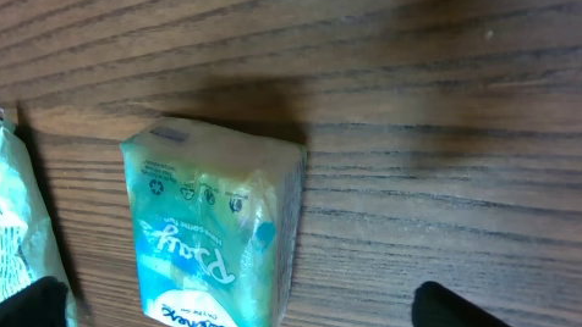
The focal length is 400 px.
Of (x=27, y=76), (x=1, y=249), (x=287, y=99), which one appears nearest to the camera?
(x=287, y=99)

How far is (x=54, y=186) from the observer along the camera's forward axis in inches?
6.43

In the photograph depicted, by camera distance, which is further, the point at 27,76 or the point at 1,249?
the point at 1,249

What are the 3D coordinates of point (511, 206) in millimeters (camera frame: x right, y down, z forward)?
(61, 12, 118)

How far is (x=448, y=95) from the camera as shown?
4.24 inches

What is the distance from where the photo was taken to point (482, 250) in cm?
12.6

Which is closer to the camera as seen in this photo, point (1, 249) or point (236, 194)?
point (236, 194)

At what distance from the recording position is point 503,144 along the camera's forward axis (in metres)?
0.110

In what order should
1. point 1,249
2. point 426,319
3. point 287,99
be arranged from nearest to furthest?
point 426,319 → point 287,99 → point 1,249

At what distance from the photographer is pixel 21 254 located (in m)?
0.156

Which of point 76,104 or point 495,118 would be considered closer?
point 495,118

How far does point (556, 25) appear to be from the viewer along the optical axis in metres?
0.095

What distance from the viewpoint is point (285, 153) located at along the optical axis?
0.117 m

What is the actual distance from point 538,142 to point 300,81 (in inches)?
2.51

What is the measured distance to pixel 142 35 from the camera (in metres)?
0.120

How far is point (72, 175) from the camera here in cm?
15.7

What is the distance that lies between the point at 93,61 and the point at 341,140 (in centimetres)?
8.8

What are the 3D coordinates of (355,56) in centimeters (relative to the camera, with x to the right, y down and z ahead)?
(1.7, -2.9, 10.9)

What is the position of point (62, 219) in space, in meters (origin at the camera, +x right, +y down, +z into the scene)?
(-0.105, 0.026, 0.172)

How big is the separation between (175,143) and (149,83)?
0.095 feet

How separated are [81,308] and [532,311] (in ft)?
0.661

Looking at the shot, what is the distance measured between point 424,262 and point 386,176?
0.111ft

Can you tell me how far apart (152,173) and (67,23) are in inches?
2.51
